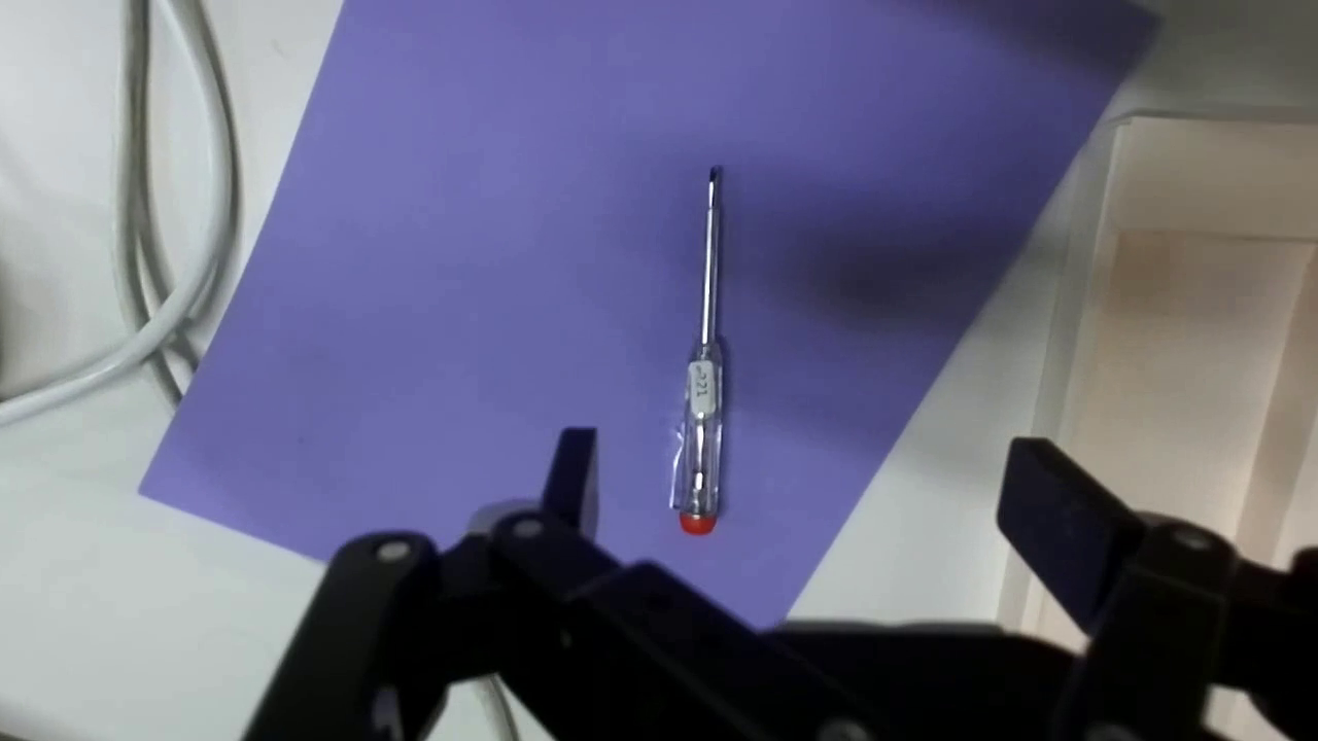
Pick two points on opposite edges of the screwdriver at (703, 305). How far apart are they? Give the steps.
Actual size ≈ 14.1 cm
Endpoints: (693, 534), (709, 173)
Apparent size = √((709 - 693)² + (534 - 173)²) = 361 px
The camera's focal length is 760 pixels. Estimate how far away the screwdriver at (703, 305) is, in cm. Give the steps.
Depth = focal length × actual size / apparent size = 760 × 14.1 / 361 = 29.7 cm
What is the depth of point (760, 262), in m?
0.287
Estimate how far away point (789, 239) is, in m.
0.284
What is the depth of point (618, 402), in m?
0.302
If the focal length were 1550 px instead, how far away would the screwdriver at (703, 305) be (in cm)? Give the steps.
Depth = focal length × actual size / apparent size = 1550 × 14.1 / 361 = 60.5 cm
